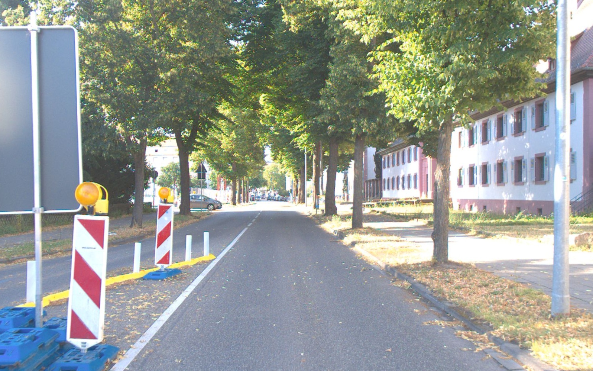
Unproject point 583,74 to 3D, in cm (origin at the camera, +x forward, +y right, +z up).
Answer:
(2985, 1433, 527)

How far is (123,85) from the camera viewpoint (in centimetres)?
2178

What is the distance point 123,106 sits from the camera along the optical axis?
2162 centimetres

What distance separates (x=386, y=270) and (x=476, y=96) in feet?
12.4

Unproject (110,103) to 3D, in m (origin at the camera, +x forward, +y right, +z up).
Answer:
(20.74, -6.40, 2.69)

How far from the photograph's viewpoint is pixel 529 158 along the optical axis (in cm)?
3665

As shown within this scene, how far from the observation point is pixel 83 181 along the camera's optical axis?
3285 centimetres

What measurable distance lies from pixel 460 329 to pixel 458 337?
1.81 feet

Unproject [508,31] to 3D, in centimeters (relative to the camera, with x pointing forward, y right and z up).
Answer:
(983, 348, 241)

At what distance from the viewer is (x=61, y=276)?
36.7 feet

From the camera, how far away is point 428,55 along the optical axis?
1157 cm

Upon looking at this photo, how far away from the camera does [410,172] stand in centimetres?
6913

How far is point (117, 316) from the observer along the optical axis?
7467mm

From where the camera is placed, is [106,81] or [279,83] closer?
[106,81]

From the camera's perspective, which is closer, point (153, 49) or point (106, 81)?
point (106, 81)

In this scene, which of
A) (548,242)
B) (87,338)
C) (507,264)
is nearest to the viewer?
(87,338)

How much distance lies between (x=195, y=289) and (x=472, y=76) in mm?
5697

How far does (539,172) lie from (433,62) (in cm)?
2758

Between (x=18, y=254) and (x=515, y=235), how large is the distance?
14.6 meters

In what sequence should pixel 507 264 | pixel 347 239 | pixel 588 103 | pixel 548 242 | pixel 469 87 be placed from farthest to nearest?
1. pixel 588 103
2. pixel 347 239
3. pixel 548 242
4. pixel 507 264
5. pixel 469 87

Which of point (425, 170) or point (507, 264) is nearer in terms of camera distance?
point (507, 264)

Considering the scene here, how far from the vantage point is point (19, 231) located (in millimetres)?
20511

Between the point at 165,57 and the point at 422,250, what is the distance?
13.0m
